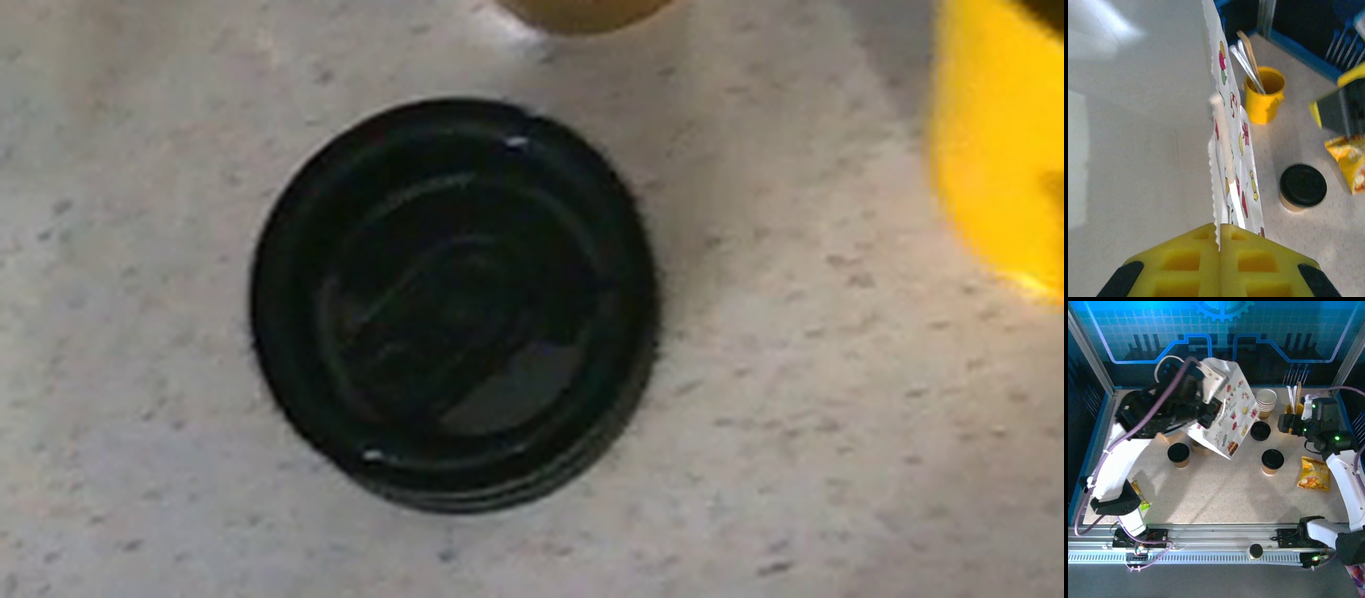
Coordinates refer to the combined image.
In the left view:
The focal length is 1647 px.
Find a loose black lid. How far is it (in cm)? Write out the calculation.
Pixel: (453, 303)
Edges: (453, 98), (453, 512)
Size in pixels = 512 − 98 = 414 px
Actual size ≈ 9.2 cm
Depth = focal length × actual size / size in pixels = 1647 × 9.2 / 414 = 36.6 cm
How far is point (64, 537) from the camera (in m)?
0.398
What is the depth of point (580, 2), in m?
0.392
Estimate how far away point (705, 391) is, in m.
0.378
